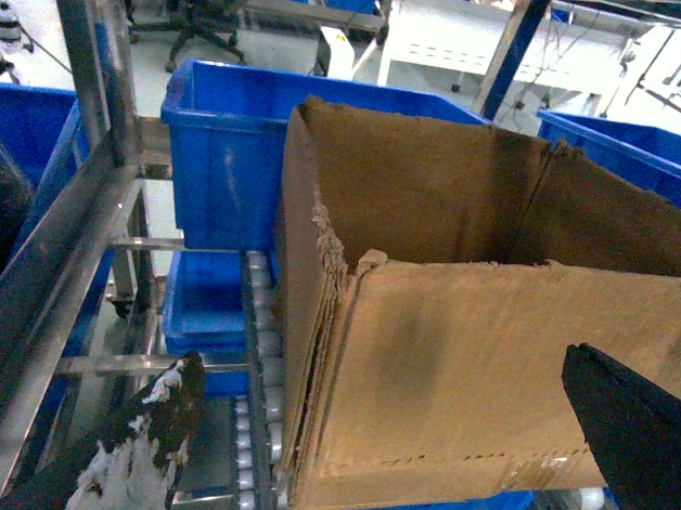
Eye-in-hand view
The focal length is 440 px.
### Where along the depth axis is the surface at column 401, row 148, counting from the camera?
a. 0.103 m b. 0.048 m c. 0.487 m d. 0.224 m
c.

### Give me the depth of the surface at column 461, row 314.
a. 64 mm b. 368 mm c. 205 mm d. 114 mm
c.

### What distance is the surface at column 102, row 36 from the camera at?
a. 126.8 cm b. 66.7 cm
b.

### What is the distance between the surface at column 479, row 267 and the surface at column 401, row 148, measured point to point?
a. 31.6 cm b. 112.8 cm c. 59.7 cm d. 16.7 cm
a.

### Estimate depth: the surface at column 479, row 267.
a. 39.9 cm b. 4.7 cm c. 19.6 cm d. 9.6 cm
c.

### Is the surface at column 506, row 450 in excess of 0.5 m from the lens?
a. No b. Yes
a.

